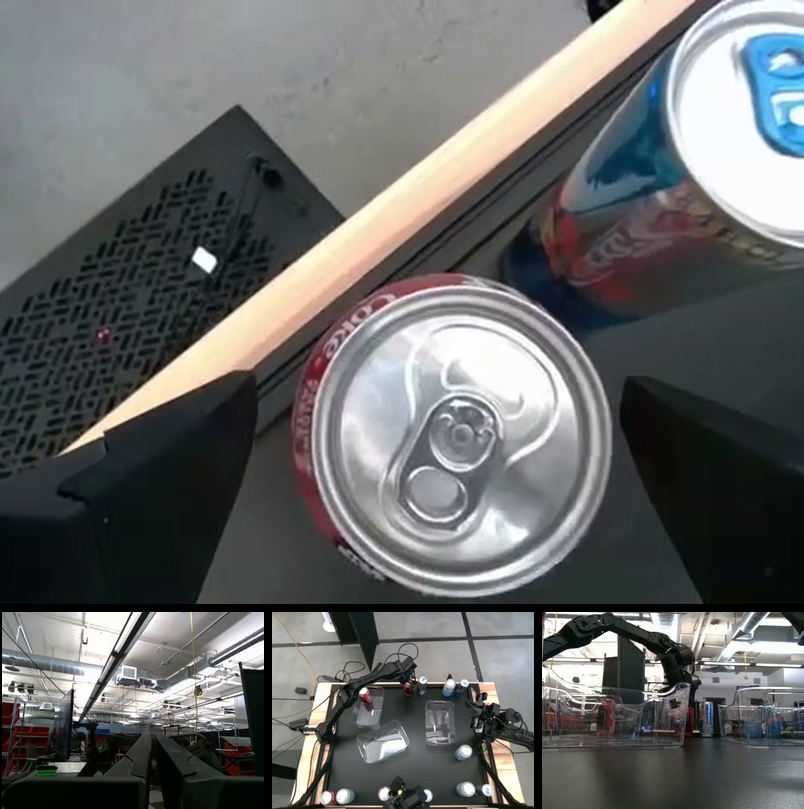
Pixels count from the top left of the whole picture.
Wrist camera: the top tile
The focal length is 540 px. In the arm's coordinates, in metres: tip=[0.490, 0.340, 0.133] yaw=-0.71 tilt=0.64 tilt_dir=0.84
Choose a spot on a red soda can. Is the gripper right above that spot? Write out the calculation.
Red soda can: at (449, 440)
Spot straight below the gripper: (444, 401)
Offset right in the image ≈ 0.000 m
Offset up in the image ≈ -0.008 m
Image right, in the arm's axes = (cos(yaw), sin(yaw)) = (cos(-0.71), sin(-0.71)) = (0.758, -0.652)
Image up, in the arm's axes = (-sin(yaw), cos(yaw)) = (0.652, 0.758)
Move = offset right × image right + offset up × image up = 0.000 × (0.758, -0.652) + (-0.008) × (0.652, 0.758) = (-0.005, -0.006) m
Target = tip + move = (0.490, 0.340) + (-0.005, -0.006) = (0.485, 0.334) m
Distance to move = √((-0.005)² + (-0.006)²) = 0.008 m
Lined up (within 0.02 m)? 0.008 < 0.02, so yes
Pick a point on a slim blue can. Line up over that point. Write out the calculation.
Slim blue can: at (775, 136)
Spot straight below the gripper: (444, 401)
Offset right in the image ≈ 0.059 m
Offset up in the image ≈ 0.044 m
Image right, in the arm's axes = (cos(yaw), sin(yaw)) = (cos(-0.71), sin(-0.71)) = (0.758, -0.652)
Image up, in the arm's axes = (-sin(yaw), cos(yaw)) = (0.652, 0.758)
Move = offset right × image right + offset up × image up = 0.059 × (0.758, -0.652) + 0.044 × (0.652, 0.758) = (0.073, -0.005) m
Target = tip + move = (0.490, 0.340) + (0.073, -0.005) = (0.563, 0.335) m
Distance to move = √(0.073² + (-0.005)²) = 0.073 m
Lined up to begin with (within 0.02 m)? 0.073 ≥ 0.02, so no
